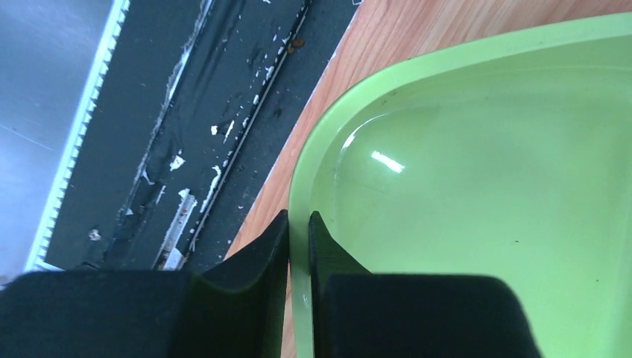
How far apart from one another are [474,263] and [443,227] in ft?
0.13

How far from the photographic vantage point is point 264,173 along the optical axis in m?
0.27

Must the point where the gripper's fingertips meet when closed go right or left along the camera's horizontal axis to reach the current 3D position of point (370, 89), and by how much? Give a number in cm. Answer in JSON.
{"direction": "right", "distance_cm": 2.9}

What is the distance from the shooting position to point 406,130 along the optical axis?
0.19 metres

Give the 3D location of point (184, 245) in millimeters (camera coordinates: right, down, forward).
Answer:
(-116, 62, 289)

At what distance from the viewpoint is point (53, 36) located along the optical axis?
0.815 ft

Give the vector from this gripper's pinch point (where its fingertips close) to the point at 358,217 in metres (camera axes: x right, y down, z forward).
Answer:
(0.036, 0.007, 0.059)

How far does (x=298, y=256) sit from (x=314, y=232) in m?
0.02

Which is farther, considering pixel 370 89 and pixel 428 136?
pixel 428 136

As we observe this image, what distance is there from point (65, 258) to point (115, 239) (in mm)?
56

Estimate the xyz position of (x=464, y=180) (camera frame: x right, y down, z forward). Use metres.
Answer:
(0.099, 0.002, 0.209)

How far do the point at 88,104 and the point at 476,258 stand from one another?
1.063 ft

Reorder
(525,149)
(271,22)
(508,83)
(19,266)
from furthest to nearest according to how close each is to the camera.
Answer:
(19,266) → (271,22) → (525,149) → (508,83)

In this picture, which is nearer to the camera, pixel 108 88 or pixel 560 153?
pixel 560 153

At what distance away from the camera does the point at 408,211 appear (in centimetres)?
21.2

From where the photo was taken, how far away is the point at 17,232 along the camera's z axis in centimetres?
29.5

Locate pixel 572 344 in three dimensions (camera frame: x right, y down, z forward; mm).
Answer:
(203, 131, 249)

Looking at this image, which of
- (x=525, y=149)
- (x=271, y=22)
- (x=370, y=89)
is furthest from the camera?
(x=271, y=22)

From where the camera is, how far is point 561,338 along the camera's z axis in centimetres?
24.7

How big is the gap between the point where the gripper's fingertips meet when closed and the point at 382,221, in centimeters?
8.1

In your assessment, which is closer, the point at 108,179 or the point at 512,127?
the point at 512,127

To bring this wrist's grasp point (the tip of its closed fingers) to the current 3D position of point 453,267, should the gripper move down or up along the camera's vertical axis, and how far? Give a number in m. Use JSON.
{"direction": "down", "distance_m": 0.045}

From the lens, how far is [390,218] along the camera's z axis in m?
0.21

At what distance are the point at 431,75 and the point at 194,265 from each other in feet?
0.85

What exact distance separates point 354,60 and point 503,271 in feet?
0.62

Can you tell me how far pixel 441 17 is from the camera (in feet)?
0.74

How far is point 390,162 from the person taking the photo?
0.20 metres
